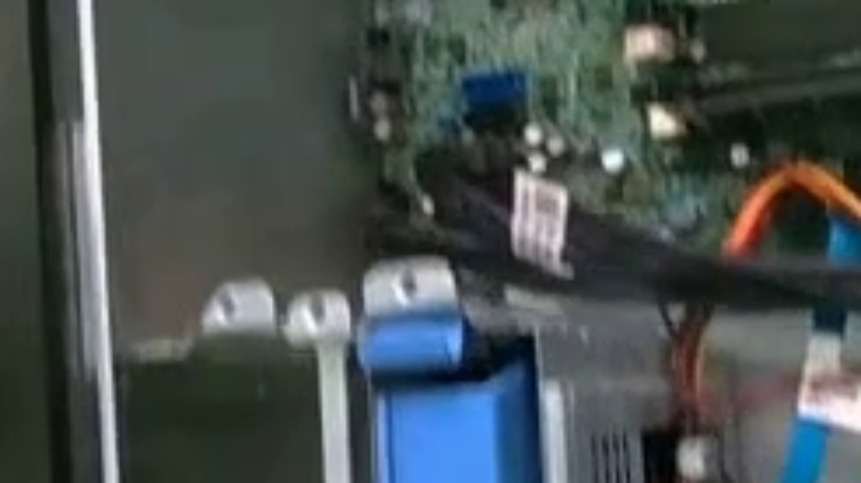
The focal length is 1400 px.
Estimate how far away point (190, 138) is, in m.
0.287
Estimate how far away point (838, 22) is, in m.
0.348
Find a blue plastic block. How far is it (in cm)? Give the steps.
Location: (456, 442)
Opposite edges: (376, 458), (537, 458)
Apparent size = 537 - 376 = 161 px
Actual size: about 2.8 cm
Depth = focal length * actual size / apparent size = 1400 * 2.8 / 161 = 24.3 cm
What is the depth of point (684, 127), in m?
0.351
